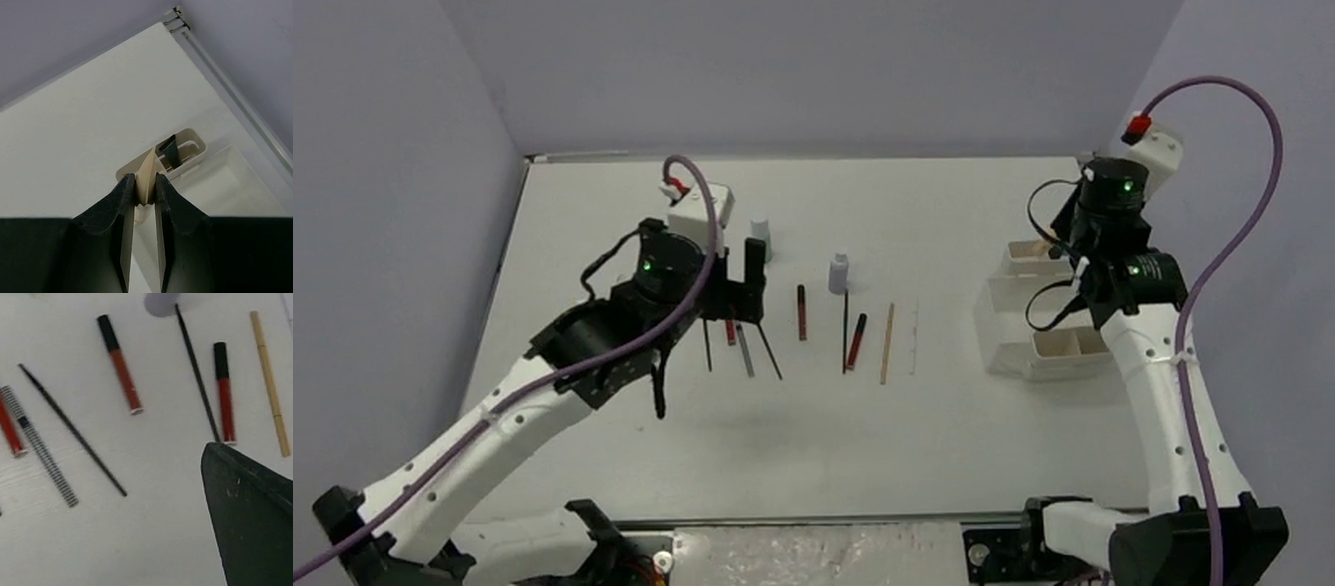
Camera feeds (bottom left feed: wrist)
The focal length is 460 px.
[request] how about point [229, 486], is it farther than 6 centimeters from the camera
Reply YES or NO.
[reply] YES
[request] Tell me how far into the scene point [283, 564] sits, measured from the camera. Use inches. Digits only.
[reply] 3.8
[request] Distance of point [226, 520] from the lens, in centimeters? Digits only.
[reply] 13.3
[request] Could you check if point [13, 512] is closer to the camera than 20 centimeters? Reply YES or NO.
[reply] NO
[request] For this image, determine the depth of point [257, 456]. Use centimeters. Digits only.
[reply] 45.6
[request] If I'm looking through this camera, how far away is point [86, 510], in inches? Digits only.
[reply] 16.4
